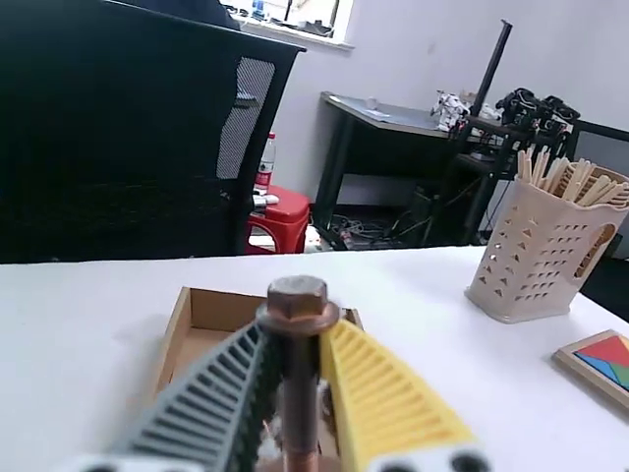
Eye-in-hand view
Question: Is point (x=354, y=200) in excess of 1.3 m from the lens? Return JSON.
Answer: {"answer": true}

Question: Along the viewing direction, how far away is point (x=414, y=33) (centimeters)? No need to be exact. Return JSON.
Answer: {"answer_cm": 228}

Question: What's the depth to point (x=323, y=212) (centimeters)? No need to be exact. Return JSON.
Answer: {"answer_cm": 234}

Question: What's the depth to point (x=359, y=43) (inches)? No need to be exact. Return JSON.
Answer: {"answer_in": 87}

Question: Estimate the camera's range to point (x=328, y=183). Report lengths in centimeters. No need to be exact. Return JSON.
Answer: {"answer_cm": 232}

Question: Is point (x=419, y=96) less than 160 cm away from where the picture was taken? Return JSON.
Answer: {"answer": false}

